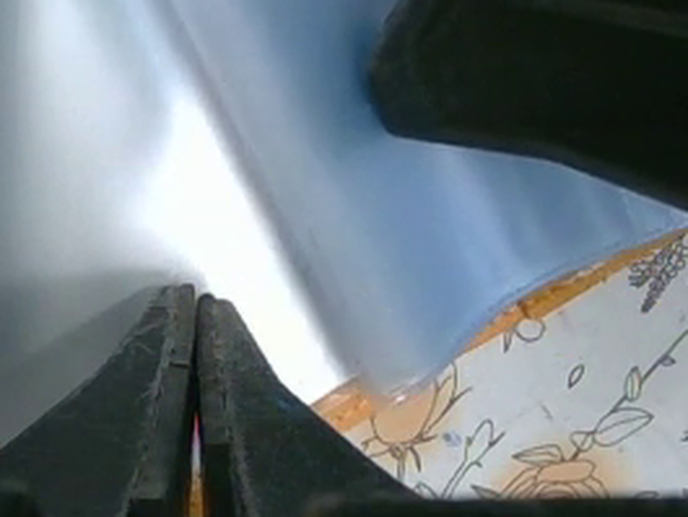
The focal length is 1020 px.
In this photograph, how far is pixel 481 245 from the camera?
0.158 metres

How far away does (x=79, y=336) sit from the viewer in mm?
144

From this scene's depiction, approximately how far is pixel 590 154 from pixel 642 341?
75mm

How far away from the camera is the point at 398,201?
0.151 meters

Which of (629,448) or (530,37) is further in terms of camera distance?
(629,448)

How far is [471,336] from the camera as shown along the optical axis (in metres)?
0.161

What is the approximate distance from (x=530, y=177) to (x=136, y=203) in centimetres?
6.1

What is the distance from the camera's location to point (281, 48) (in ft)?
0.460

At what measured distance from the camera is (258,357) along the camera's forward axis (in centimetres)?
11.5

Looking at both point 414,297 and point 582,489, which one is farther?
point 582,489

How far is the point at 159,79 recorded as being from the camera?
0.460 ft

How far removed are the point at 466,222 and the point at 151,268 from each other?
0.156 feet

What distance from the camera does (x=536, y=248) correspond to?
6.37 inches

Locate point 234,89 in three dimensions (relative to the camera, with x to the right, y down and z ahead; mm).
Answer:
(-15, -24, 143)

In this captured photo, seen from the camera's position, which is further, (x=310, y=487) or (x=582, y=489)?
(x=582, y=489)

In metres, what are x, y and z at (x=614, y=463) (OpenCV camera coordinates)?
(0.048, 0.036, 0.192)

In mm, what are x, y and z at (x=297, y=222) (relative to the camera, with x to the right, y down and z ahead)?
(-7, -5, 151)

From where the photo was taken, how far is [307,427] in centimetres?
9.5

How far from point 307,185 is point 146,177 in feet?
0.076

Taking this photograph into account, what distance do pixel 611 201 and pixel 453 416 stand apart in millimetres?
44

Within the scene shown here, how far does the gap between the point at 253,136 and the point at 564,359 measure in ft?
0.235

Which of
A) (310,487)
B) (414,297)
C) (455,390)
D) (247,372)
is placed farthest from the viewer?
(455,390)

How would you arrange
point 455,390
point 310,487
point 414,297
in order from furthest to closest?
point 455,390
point 414,297
point 310,487
